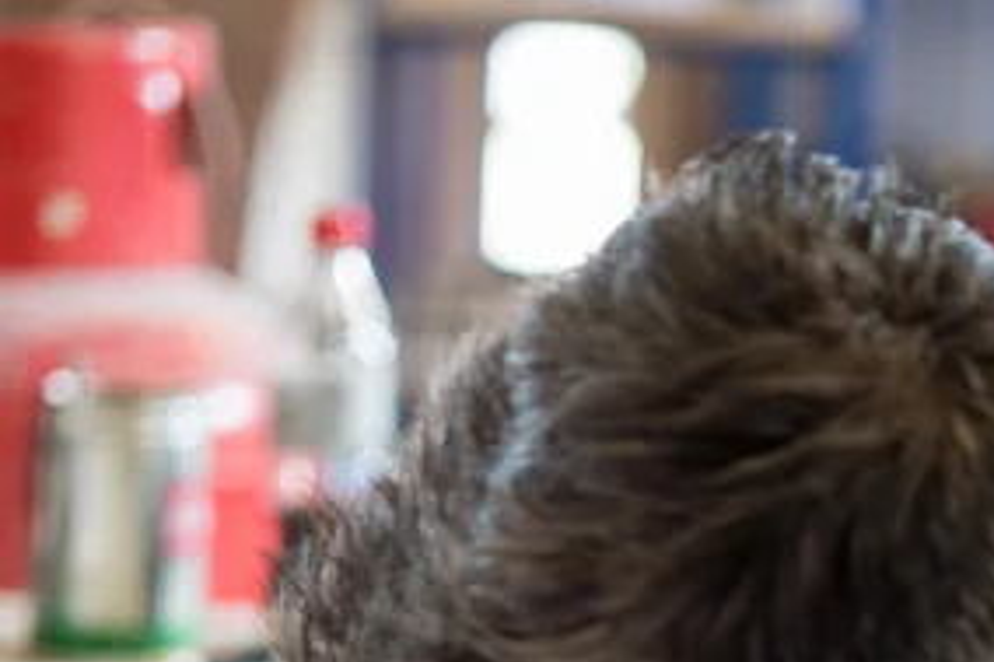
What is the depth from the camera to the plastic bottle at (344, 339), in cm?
341.1
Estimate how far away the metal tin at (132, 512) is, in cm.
300.9
